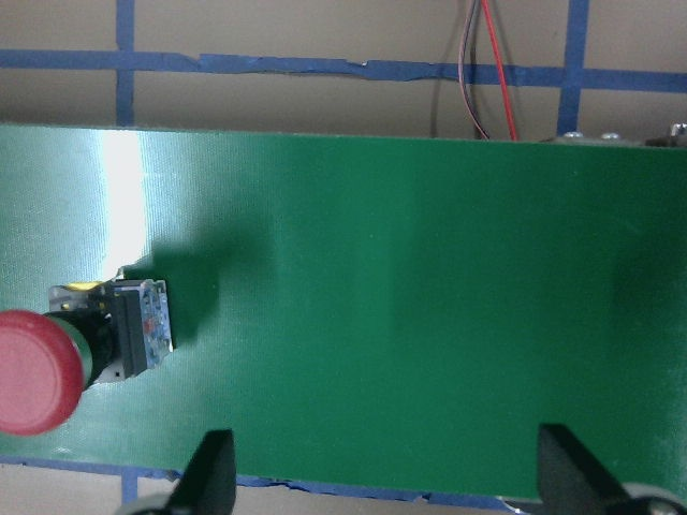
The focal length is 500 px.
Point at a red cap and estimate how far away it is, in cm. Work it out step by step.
Pixel: (41, 369)
Edge pixels: (41, 315), (41, 431)
Span in the image = 431 - 315 = 116 px
Physical span ≈ 3.6 cm
Depth = focal length * physical span / span in the image = 500 * 3.6 / 116 = 15.5 cm
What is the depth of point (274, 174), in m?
0.20
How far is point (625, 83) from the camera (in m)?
0.25
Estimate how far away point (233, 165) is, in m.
0.20
